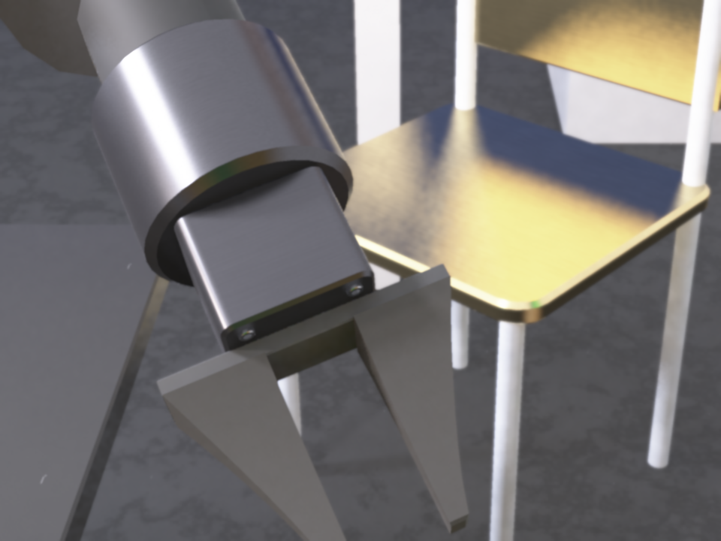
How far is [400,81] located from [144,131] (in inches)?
110.73

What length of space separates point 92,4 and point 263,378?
0.485ft

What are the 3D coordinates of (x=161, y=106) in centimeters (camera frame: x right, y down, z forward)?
(-6.1, -5.0, 38.1)

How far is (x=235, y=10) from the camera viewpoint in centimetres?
42.5

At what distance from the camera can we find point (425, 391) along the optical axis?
361 mm

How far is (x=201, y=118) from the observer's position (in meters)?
0.38

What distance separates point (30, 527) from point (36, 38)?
0.37 metres

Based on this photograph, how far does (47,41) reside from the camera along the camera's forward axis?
17.38 inches

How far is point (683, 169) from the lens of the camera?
2.69 metres

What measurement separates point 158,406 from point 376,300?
1.66 metres

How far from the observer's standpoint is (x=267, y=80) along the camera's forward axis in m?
0.39

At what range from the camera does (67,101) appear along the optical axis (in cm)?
308.2

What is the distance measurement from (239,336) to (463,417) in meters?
1.62

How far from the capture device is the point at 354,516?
175.7 cm

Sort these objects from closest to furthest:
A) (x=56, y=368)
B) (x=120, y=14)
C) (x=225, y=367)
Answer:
(x=225, y=367) < (x=120, y=14) < (x=56, y=368)

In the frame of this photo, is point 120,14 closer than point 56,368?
Yes

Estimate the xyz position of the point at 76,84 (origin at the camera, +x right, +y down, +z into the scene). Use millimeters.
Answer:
(-720, -472, 3180)

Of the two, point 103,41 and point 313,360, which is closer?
point 313,360

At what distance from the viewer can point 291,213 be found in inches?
14.65

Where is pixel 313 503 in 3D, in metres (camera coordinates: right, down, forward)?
(-0.013, 0.065, 0.349)

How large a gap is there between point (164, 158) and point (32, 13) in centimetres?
10.1

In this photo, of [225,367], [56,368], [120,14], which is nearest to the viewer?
[225,367]
